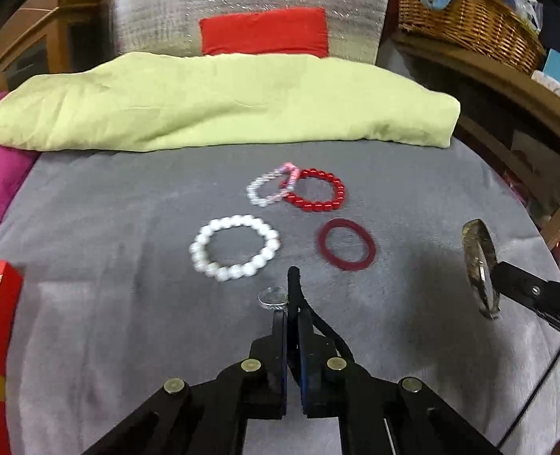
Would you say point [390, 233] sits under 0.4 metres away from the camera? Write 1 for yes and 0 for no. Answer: 1
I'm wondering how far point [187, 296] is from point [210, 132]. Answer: ~0.234 metres
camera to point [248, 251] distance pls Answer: ~0.192 metres
